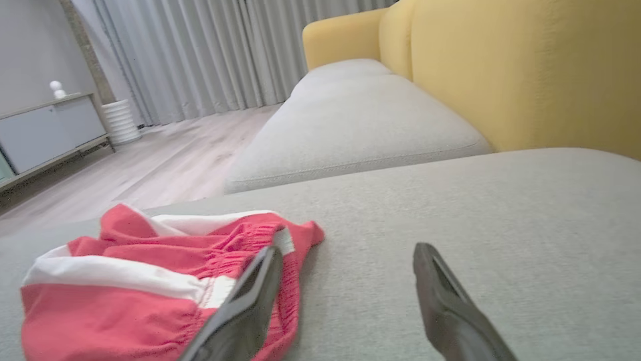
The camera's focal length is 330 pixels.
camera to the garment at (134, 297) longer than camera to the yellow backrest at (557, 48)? no
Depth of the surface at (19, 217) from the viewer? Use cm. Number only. 185
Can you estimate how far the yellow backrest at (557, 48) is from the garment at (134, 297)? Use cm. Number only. 63
